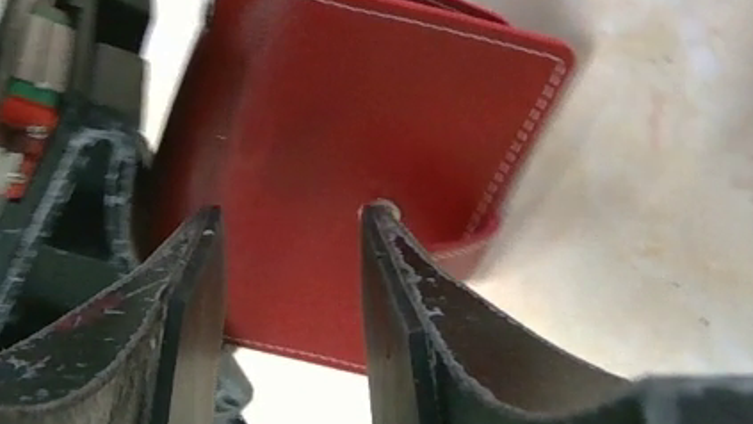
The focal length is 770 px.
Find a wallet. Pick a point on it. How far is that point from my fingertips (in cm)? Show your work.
Where the fingertips would meet: at (293, 220), depth ≈ 14.9 cm
Wallet: at (367, 95), depth ≈ 15.7 cm
Forward = object depth - fingertip depth = 15.7 - 14.9 = 0.8 cm
Right of the fingertips ≈ 1.5 cm
Down from the fingertips ≈ -2.4 cm
Total distance = √(forward² + right² + down²) = √(0.8² + 1.5² + (-2.4)²) = 2.9 cm
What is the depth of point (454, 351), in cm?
7.9
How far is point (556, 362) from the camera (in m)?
0.076
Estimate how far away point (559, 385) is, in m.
0.069
